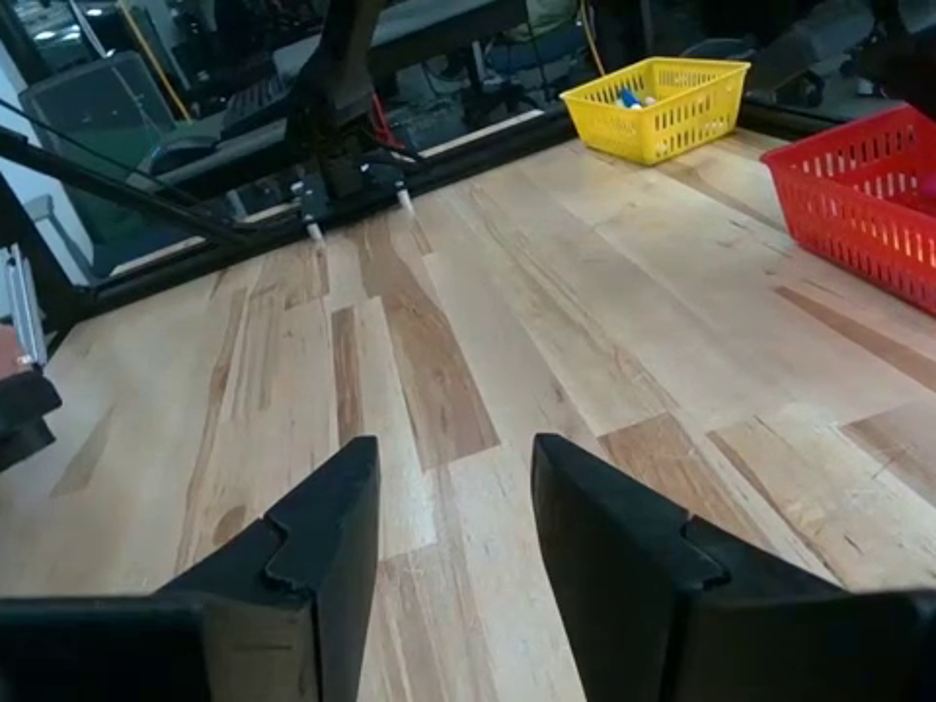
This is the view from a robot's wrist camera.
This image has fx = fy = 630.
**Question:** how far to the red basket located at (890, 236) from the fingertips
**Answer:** Approx. 12.2 in.

